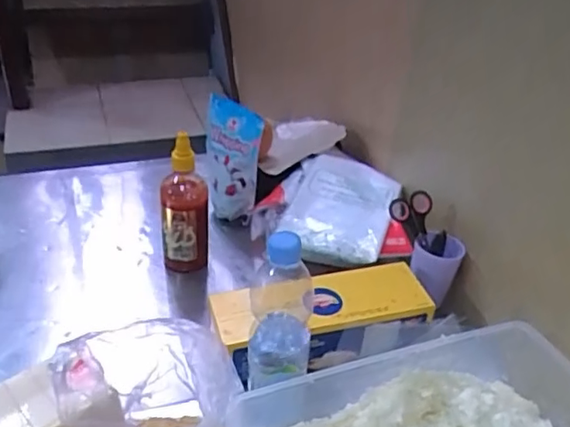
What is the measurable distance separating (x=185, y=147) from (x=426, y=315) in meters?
0.393

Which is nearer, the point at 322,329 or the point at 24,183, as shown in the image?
the point at 322,329

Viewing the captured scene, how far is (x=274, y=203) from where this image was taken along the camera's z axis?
0.939m

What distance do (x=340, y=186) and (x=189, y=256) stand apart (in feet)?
0.877

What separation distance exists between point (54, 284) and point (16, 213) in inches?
8.38

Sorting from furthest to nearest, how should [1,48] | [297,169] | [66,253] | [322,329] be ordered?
[1,48] > [297,169] > [66,253] > [322,329]

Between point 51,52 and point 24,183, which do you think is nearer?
point 24,183

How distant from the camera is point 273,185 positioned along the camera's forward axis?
1004mm

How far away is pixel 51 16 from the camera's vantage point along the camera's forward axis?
6.760 ft

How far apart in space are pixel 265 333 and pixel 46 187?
62.9 cm

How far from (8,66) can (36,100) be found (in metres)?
0.280

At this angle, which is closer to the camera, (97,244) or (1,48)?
(97,244)

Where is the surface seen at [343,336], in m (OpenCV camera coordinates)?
(0.073, 0.153, 0.717)

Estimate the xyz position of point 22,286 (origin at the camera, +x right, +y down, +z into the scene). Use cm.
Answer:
(-37.9, 10.6, 83.3)

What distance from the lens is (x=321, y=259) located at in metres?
0.840

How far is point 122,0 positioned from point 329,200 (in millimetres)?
1760

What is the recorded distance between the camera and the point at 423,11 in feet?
2.966

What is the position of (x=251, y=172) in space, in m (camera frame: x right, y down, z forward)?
(-0.055, -0.067, 0.935)

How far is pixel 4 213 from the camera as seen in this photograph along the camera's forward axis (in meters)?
0.983

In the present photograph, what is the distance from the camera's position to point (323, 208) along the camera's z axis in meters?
0.899

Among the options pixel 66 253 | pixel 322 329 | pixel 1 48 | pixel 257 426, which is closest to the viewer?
pixel 257 426

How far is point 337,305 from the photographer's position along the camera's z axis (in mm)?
734

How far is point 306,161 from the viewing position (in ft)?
3.304
